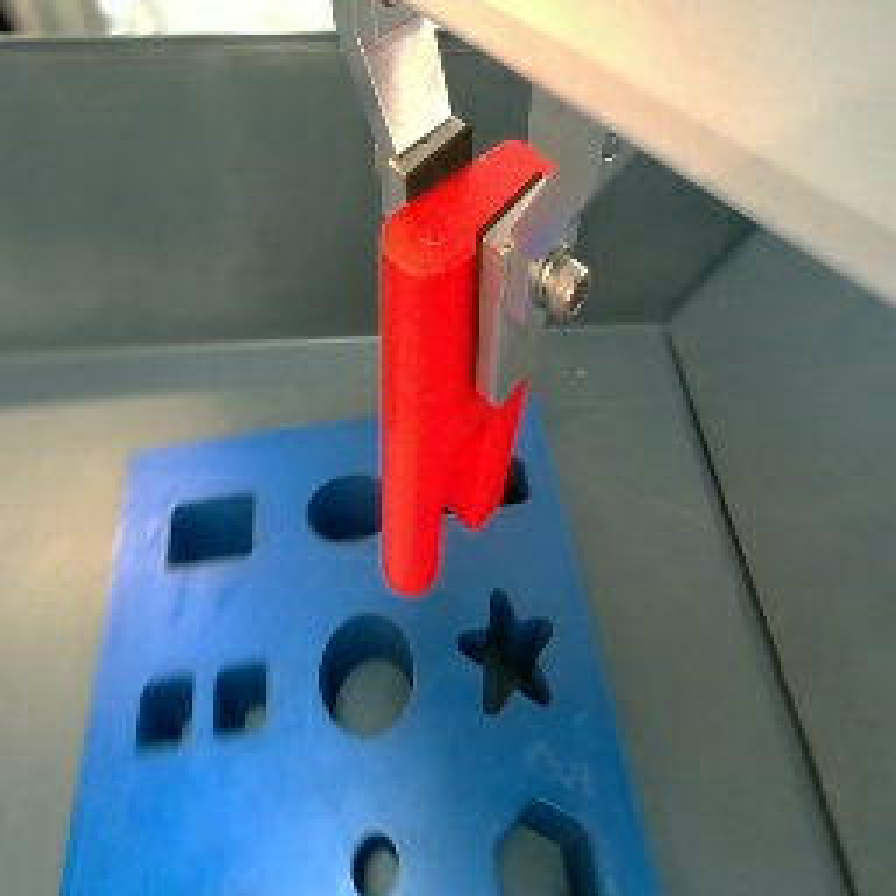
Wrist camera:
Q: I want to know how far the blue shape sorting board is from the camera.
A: Approximately 23.5 cm.
